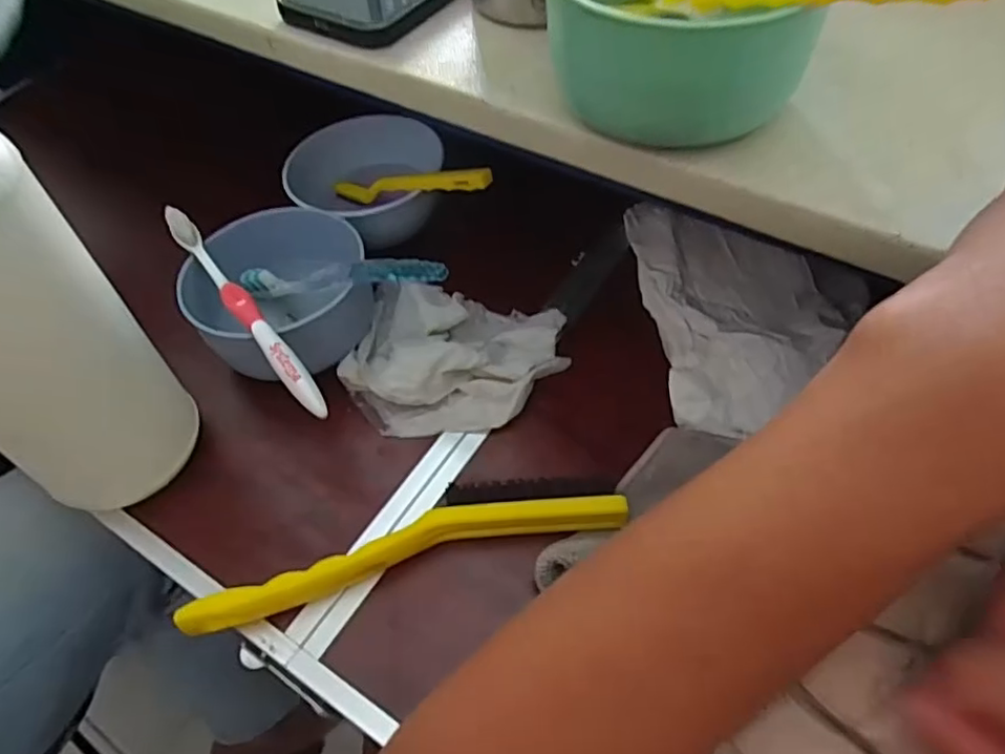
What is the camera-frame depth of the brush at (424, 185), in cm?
44.4
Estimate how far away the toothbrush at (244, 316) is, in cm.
36.6
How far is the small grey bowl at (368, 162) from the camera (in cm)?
47.4
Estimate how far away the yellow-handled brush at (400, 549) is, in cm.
33.0
